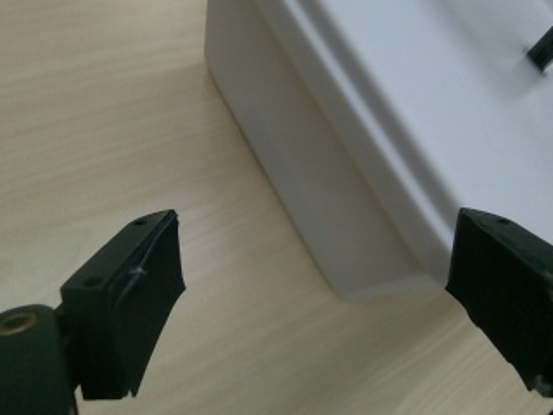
**Question:** From the camera, how far is the spot at (168,346)?
**Answer:** 21.7 cm

**Question:** How far back from the lens is the spot at (526,177)?
**Answer:** 16.1 cm

**Question:** In this picture, how far from the camera is the spot at (40,248)?
**Answer:** 21.8 cm

**Question:** what's the real distance the spot at (526,177) to the spot at (310,113)
**Answer:** 10.3 cm

**Question:** What is the depth value of the spot at (310,113)?
**Answer:** 19.3 cm

**Question:** Which would the camera see as farther away: the spot at (515,344) or the spot at (351,279)?
**Answer:** The spot at (351,279)

